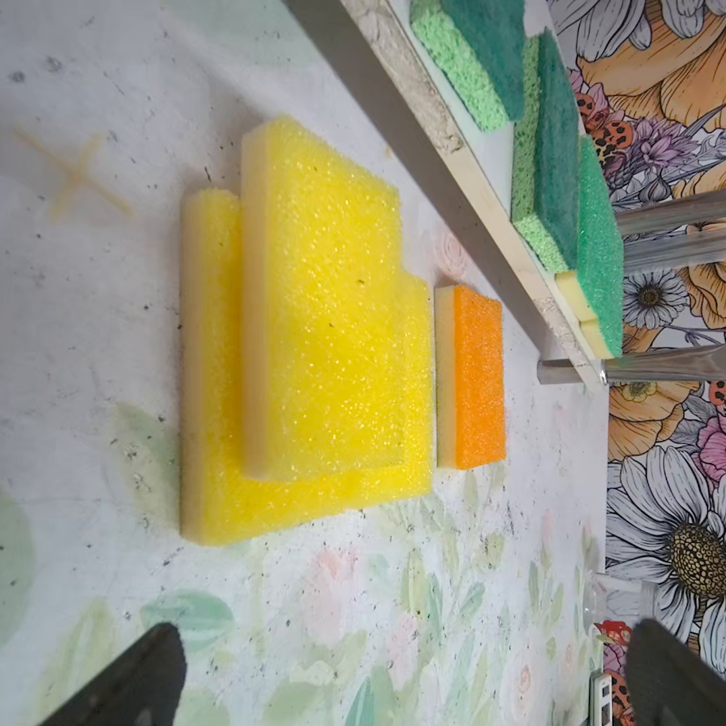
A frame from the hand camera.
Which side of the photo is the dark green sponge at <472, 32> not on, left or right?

Left

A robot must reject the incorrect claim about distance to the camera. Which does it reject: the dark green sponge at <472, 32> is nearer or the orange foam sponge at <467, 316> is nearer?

The orange foam sponge is nearer

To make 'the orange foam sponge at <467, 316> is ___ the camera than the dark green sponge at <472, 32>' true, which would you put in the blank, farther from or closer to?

Farther from

